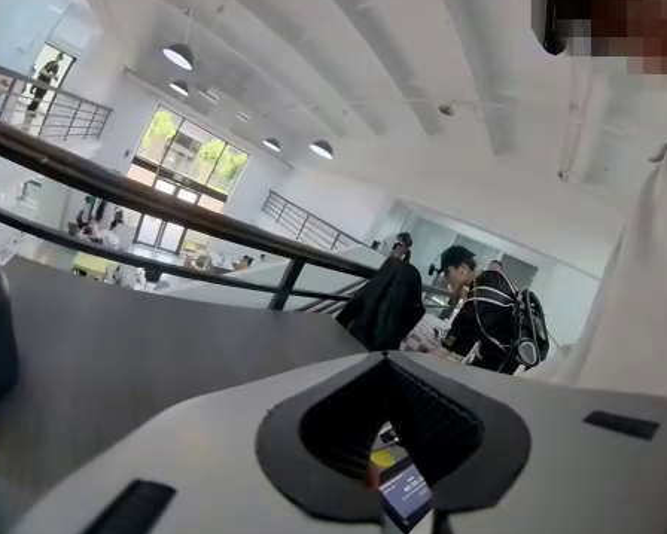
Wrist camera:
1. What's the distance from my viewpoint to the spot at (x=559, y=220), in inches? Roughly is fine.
Looks like 77 in.
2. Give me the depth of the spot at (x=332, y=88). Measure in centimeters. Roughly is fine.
That's 309 cm.
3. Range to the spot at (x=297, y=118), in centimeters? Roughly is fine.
I'd say 454 cm.
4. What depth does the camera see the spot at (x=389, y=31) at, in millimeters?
Maybe 1706 mm.
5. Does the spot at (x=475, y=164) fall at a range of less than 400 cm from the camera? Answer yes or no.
Yes.
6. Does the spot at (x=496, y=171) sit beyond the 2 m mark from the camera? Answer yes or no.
Yes.
